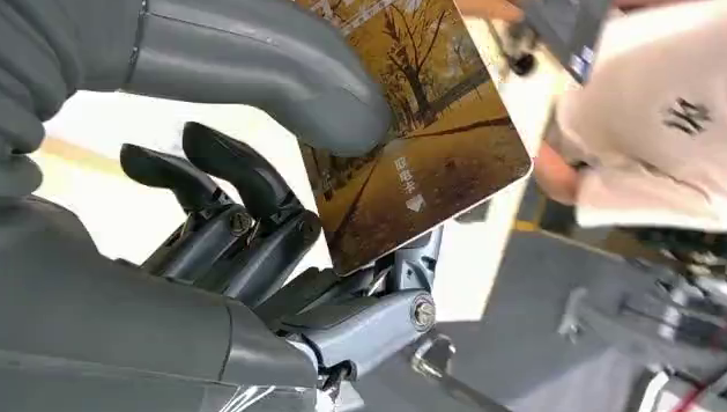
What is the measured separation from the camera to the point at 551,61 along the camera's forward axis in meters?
0.568

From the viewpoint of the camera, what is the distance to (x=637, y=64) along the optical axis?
0.847m

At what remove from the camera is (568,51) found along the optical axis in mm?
582

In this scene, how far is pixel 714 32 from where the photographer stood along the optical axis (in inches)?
30.07

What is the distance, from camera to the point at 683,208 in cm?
80.4

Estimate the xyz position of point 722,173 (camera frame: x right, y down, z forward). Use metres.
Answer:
(0.568, -0.052, 0.760)

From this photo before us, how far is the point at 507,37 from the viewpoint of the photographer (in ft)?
1.581

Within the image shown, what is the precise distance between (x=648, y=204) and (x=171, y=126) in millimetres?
827

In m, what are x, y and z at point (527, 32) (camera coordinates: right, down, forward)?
(0.168, -0.177, 0.501)

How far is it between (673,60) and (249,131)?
0.787 m

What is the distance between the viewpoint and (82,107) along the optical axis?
0.781 ft

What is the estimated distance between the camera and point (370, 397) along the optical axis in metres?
1.708
